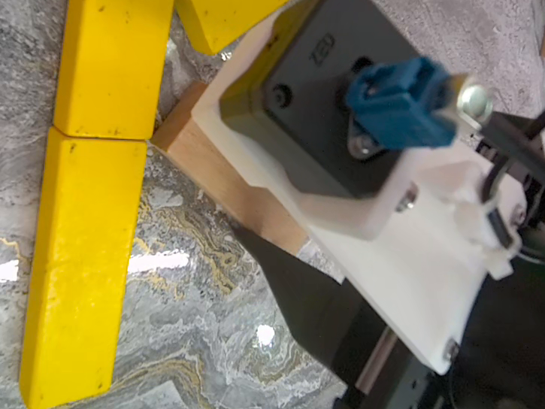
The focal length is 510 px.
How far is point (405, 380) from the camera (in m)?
0.14
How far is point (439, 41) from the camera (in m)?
0.28
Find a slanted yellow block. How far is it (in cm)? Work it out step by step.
Location: (95, 167)
Edges: (59, 404), (98, 138)
Span in the image = sqrt((98 - 59)^2 + (404 - 138)^2) = 269 px
Actual span: about 9.0 cm
Distance from the camera = focal length * actual span / span in the image = 510 * 9.0 / 269 = 17.1 cm
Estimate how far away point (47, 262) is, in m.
0.16
